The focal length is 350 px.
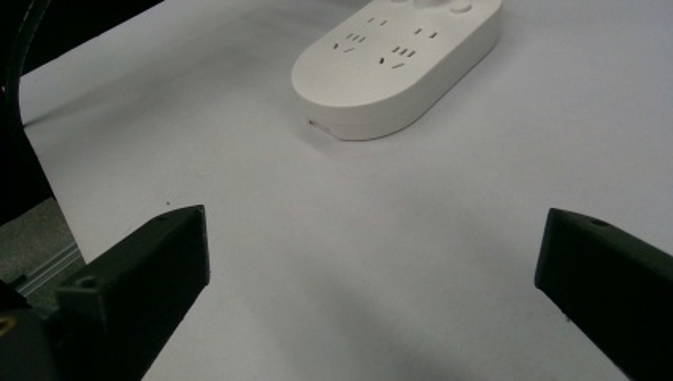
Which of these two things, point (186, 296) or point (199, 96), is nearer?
point (186, 296)

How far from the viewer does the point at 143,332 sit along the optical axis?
0.07 meters

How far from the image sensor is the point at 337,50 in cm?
24.7

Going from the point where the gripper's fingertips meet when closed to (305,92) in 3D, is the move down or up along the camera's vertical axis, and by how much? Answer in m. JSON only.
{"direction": "up", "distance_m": 0.070}

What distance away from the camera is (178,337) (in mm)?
177

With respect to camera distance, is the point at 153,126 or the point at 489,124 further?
the point at 153,126

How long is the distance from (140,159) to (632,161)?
12.91 inches

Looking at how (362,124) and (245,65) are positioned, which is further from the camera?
(245,65)

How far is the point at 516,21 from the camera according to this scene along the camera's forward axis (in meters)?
0.27

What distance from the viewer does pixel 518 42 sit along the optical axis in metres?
0.25

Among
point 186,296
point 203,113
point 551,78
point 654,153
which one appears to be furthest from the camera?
point 203,113

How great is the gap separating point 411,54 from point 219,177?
155mm

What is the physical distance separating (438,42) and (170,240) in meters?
0.21

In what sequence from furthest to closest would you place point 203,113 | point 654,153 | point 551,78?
point 203,113
point 551,78
point 654,153

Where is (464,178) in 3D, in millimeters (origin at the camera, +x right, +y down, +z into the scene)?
(72, -6, 193)

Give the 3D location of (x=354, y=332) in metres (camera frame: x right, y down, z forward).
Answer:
(0.009, 0.065, 0.157)

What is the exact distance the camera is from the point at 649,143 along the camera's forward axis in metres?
0.18

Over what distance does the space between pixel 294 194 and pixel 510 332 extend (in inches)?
5.34

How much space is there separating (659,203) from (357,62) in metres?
0.18

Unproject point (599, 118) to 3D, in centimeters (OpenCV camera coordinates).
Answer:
(15.0, -4.1, 19.5)

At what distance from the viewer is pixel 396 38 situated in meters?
0.24

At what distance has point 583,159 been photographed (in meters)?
0.18

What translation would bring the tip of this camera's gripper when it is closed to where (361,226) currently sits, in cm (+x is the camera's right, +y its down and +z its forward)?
(0.5, 1.3, 7.9)

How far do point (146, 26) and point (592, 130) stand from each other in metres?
0.52

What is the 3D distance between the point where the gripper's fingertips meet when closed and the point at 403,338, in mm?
73

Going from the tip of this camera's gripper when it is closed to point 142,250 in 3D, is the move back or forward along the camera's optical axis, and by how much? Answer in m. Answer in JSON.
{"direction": "back", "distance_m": 0.040}

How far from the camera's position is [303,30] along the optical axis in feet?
1.12
